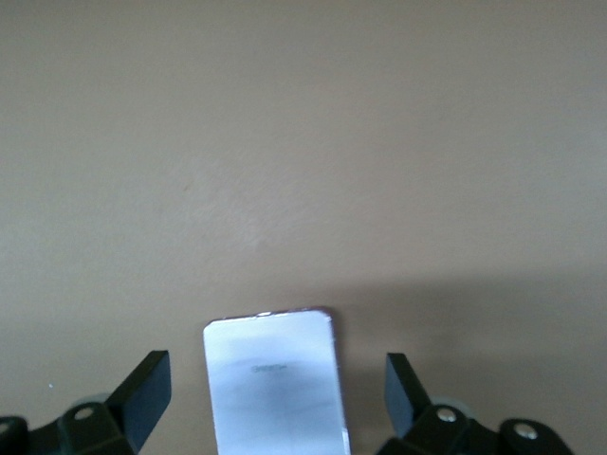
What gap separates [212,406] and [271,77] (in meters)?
0.20

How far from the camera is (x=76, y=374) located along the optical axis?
9.18 inches

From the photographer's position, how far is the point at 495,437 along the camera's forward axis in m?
0.10

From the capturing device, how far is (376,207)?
221 mm

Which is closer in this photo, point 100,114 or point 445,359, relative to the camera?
point 445,359

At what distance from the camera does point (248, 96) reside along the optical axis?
0.23 meters

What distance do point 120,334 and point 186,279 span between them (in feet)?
0.18

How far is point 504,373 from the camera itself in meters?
0.21

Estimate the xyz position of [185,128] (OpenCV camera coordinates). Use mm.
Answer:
(-78, -65, 237)

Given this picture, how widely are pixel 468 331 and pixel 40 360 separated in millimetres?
269

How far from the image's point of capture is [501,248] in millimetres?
212

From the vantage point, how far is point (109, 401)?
0.373 ft

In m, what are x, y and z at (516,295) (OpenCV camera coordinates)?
(0.121, 0.038, 0.209)

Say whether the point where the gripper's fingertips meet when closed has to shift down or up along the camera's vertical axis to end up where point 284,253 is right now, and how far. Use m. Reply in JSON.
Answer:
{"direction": "up", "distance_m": 0.045}

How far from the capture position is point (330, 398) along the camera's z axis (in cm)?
20.4

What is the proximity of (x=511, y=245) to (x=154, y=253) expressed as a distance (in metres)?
0.22

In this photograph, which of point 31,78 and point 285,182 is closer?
point 285,182

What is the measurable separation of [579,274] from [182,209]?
0.24m

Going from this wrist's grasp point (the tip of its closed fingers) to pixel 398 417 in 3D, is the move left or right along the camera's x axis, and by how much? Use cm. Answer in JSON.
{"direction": "right", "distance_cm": 4.3}

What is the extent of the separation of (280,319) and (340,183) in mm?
89

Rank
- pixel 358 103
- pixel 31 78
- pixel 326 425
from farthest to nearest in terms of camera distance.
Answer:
pixel 31 78
pixel 358 103
pixel 326 425

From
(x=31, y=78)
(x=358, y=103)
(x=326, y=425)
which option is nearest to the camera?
(x=326, y=425)

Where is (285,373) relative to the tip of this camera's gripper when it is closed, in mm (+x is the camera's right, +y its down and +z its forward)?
(0, 22, 43)

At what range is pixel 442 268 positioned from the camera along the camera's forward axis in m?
0.21

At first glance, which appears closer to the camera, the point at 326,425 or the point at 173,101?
the point at 326,425

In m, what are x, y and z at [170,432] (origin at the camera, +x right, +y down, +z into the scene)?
(-0.084, 0.126, 0.224)

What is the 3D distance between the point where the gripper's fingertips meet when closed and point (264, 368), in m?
0.05
